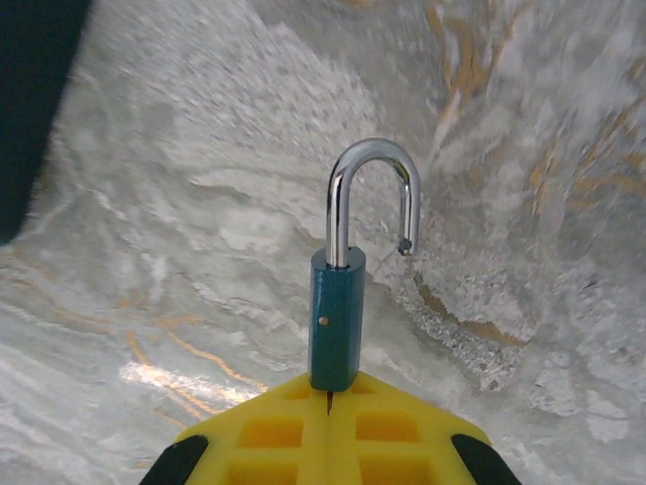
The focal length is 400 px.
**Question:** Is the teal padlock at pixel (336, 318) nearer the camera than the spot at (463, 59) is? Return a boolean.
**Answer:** true

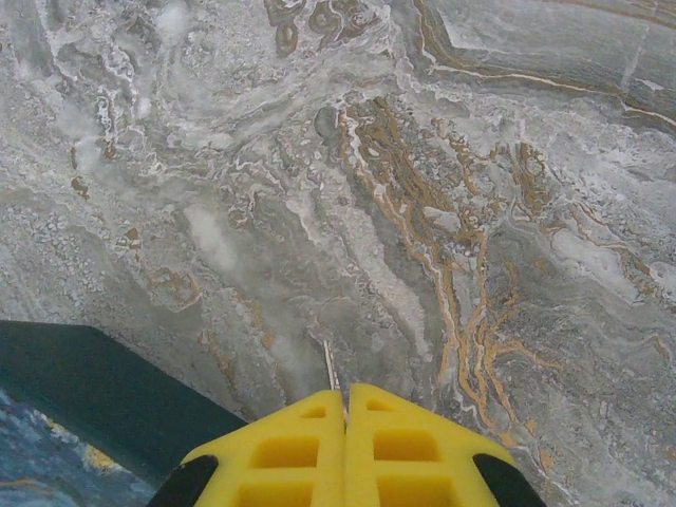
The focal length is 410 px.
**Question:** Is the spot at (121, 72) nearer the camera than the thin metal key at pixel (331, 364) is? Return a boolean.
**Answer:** false

